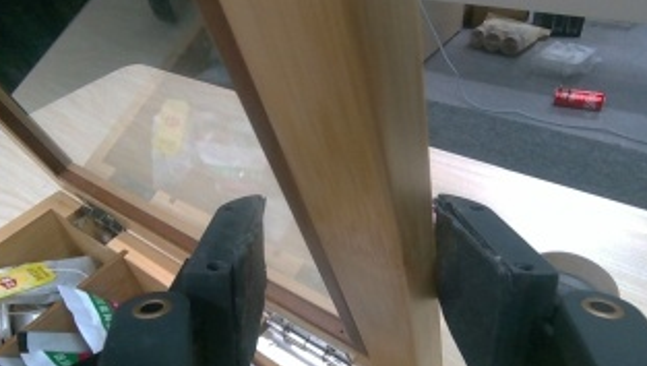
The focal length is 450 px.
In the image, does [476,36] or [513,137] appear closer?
[513,137]

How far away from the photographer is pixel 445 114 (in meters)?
1.518

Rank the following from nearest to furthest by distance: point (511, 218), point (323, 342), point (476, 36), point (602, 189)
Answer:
point (323, 342) → point (511, 218) → point (602, 189) → point (476, 36)

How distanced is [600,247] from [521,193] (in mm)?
61

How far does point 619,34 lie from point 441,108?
2.869 feet

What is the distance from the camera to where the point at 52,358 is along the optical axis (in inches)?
6.91

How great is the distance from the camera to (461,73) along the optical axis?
1.711 meters

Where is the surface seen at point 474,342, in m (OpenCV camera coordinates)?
(0.027, 0.029, 0.080)

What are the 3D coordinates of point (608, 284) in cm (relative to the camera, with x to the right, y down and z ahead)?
(16.1, 5.7, 25.7)

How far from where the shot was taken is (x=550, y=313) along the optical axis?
71 millimetres

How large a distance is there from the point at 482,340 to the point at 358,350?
78 mm

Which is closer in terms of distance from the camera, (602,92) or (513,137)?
(513,137)

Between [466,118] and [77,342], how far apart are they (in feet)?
4.729

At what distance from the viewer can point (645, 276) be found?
25.9 cm

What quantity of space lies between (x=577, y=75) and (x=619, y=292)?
1607 mm

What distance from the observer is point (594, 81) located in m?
1.577

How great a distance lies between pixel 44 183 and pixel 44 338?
0.251 m

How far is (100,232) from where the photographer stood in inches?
8.86

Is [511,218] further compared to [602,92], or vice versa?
[602,92]

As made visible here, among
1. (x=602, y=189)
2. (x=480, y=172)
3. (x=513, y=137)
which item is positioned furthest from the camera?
(x=513, y=137)

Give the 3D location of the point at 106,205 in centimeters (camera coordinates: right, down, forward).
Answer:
(-11.3, 1.2, 23.0)

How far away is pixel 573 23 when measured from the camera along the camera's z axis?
5.793 feet

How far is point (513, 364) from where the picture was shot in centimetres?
7.4
